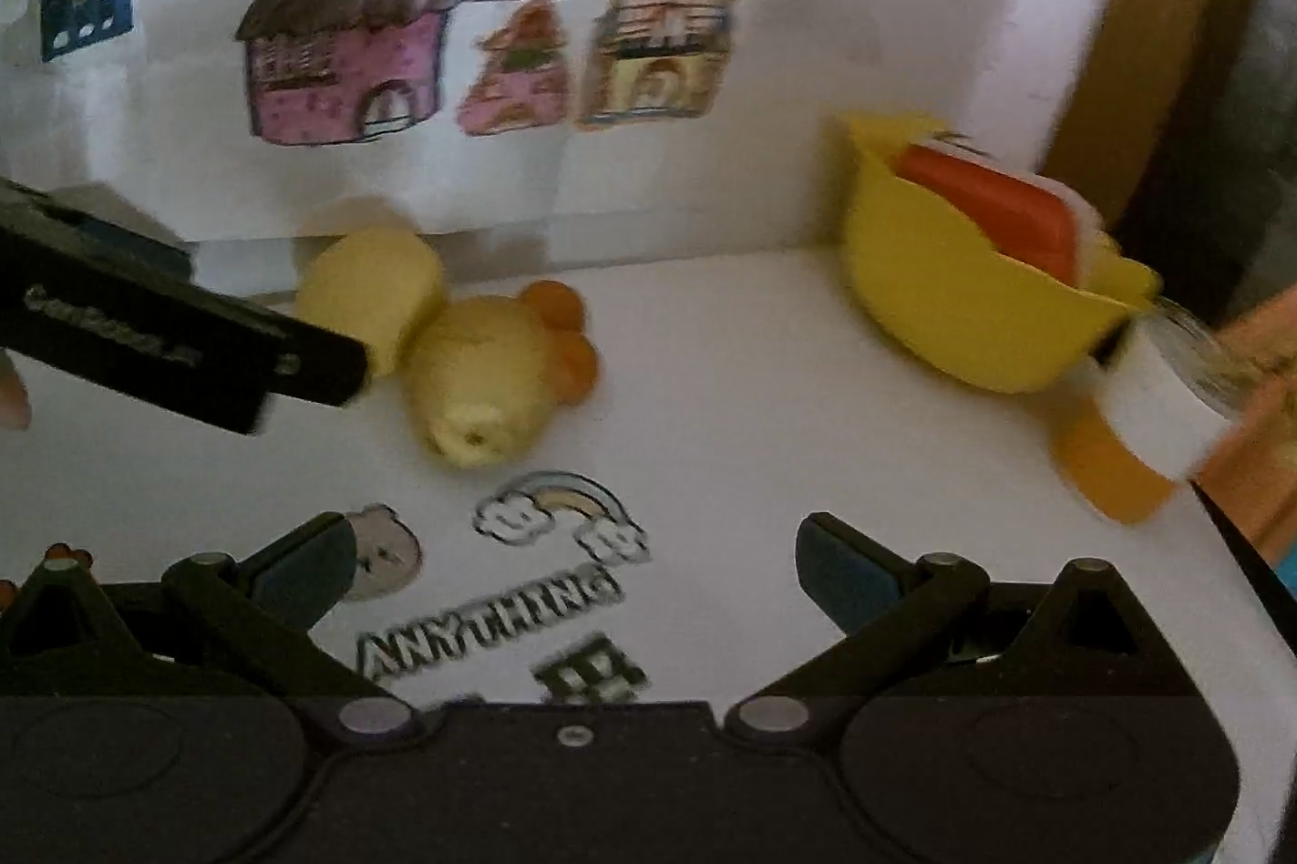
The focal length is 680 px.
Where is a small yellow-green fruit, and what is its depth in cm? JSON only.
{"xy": [478, 370], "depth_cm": 21.2}
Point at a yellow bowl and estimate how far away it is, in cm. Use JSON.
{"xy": [985, 316], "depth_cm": 29.4}
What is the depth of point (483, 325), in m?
0.222
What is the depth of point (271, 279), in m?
0.275
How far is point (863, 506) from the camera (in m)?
0.264
